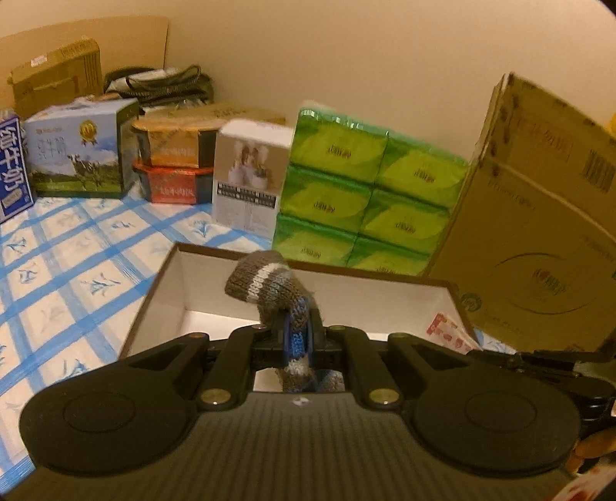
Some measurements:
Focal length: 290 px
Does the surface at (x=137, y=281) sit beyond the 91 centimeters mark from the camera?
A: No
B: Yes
A
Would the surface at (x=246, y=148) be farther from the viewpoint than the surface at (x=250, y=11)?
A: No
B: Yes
A
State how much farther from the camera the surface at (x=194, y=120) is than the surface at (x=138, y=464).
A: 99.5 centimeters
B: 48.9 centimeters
B
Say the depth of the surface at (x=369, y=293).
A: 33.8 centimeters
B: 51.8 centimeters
A
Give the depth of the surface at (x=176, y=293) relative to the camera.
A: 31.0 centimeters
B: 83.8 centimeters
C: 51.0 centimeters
A
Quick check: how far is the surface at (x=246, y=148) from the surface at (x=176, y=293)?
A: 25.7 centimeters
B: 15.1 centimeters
A
